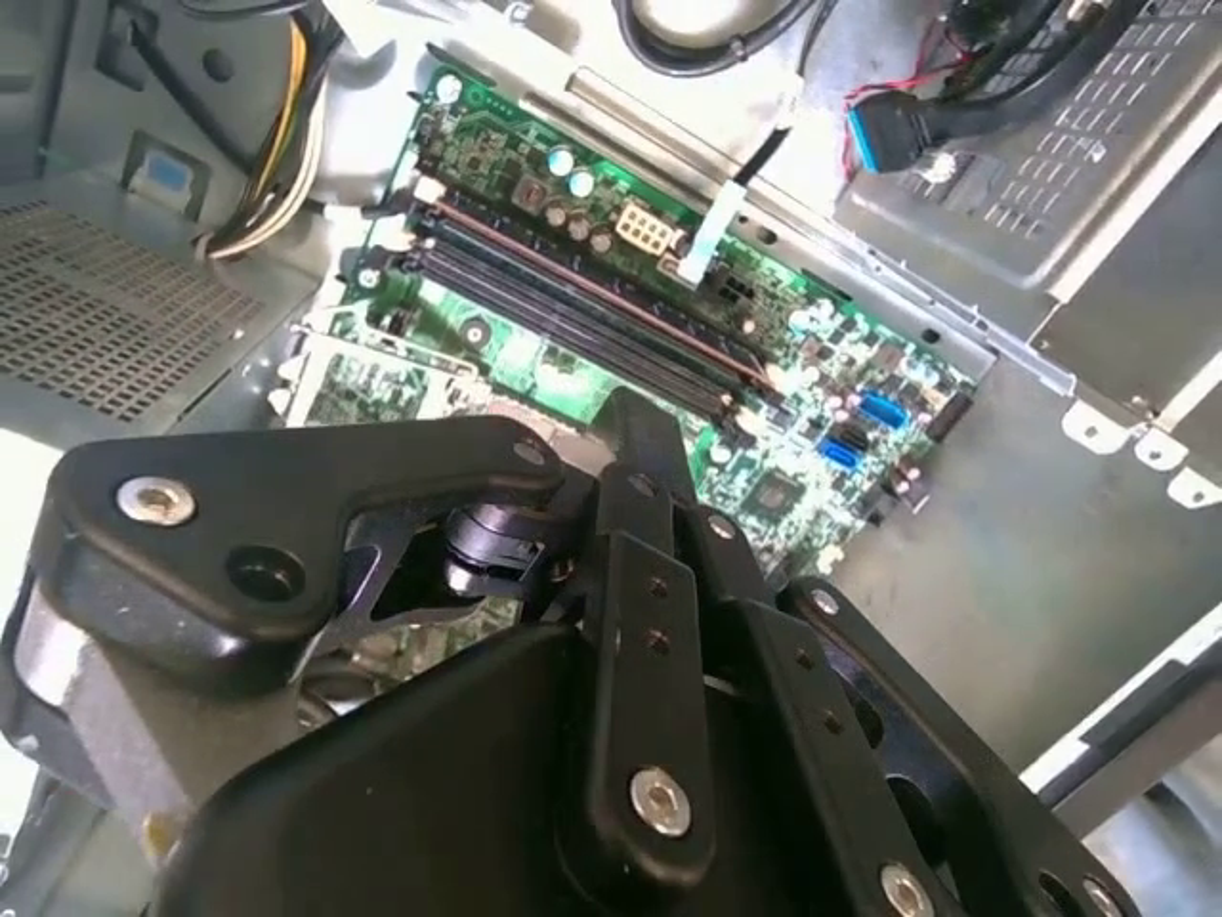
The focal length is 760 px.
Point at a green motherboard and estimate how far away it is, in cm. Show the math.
Pixel: (812, 411)
Edge pixels: (396, 253), (918, 508)
Span in pixels = sqrt((918 - 396)**2 + (508 - 253)**2) = 581 px
True span ~ 23.5 cm
Depth = focal length * true span / span in pixels = 760 * 23.5 / 581 = 30.7 cm
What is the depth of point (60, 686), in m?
0.069
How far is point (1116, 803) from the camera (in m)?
0.200
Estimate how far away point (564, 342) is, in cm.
28.9
